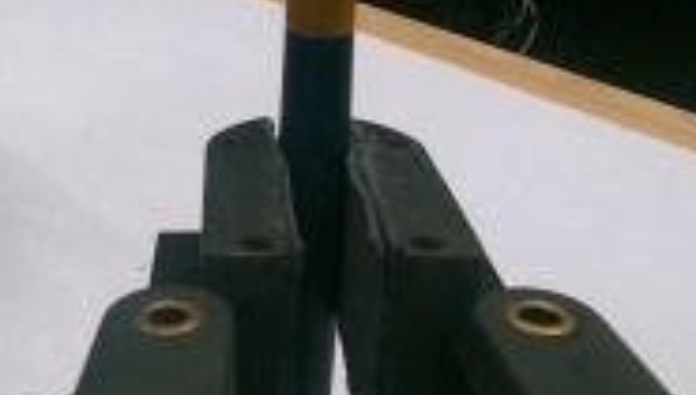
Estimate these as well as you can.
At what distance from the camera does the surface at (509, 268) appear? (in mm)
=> Approximately 313 mm
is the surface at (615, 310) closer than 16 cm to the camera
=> No
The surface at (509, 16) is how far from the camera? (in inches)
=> Approximately 77.9 in
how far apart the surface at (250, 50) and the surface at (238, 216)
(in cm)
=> Approximately 41.2 cm
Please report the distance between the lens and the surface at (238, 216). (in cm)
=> Approximately 7.2 cm
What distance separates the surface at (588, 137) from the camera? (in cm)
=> Approximately 41.9 cm
